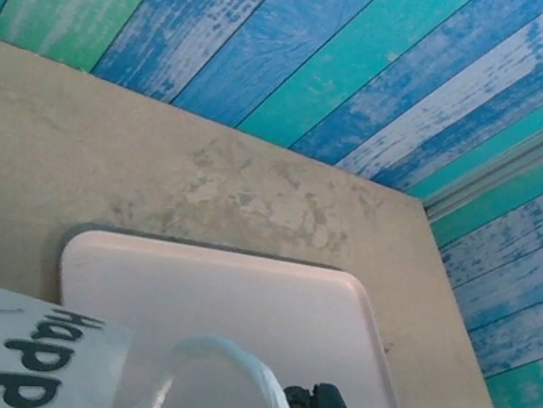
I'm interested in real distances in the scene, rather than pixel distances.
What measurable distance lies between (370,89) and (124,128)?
31.2 cm

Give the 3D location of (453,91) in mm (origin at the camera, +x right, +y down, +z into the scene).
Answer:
(246, -151, 708)

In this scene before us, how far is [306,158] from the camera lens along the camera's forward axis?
29.01 inches

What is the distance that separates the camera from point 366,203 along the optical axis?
0.80m

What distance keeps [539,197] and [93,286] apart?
721 millimetres

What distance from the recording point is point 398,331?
688mm

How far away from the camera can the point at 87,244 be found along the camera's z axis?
0.43m

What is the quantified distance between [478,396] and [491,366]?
106 millimetres

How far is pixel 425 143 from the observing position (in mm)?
804

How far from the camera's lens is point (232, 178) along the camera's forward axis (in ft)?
1.99

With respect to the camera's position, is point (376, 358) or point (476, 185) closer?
point (376, 358)

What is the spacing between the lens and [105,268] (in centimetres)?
43.5

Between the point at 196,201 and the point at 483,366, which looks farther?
the point at 483,366

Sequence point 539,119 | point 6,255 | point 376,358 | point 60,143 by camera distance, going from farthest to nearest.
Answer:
point 539,119 > point 376,358 > point 60,143 > point 6,255

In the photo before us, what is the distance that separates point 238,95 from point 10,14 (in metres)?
0.24

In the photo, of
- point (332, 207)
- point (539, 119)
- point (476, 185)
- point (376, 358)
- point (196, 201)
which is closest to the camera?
point (196, 201)

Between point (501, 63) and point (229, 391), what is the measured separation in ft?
1.73

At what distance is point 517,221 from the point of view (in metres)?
0.86

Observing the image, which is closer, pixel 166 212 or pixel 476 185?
pixel 166 212

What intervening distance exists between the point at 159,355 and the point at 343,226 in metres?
0.36

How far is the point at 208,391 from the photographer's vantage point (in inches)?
17.50

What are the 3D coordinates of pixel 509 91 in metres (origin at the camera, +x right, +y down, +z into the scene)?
(0.335, -0.158, 0.732)

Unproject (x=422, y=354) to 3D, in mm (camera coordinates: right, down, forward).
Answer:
(205, 204, 699)
